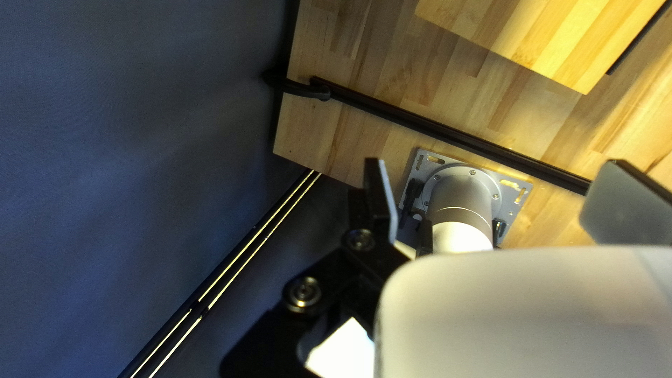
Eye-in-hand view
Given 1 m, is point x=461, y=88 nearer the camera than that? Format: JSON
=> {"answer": true}
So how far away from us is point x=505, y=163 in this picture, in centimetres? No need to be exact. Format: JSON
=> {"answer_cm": 57}
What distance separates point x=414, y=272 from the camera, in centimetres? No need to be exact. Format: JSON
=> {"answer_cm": 7}
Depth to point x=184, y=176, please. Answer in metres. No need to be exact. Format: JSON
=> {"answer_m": 0.51}
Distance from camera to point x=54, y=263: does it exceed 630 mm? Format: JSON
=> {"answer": false}
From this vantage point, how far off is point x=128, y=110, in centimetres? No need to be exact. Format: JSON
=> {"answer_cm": 37}
